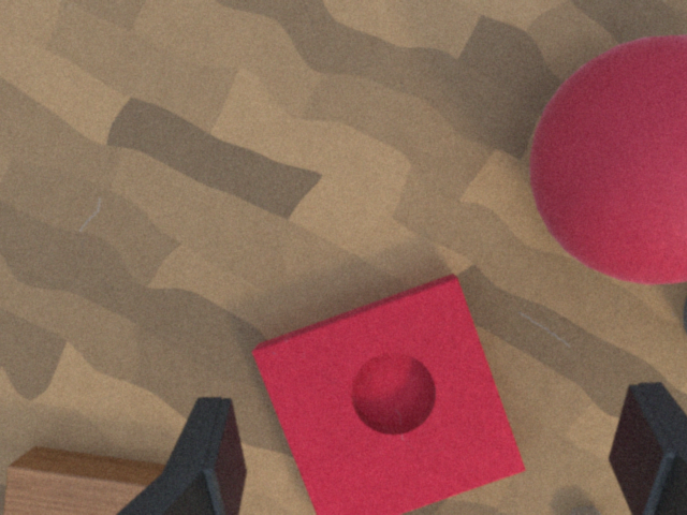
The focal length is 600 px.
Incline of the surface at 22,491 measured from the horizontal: 0°
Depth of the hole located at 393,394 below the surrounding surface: 0.8 cm
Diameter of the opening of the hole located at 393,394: 2.8 cm
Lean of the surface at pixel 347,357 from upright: 90°
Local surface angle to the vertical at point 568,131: 27°
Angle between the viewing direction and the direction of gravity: 7°
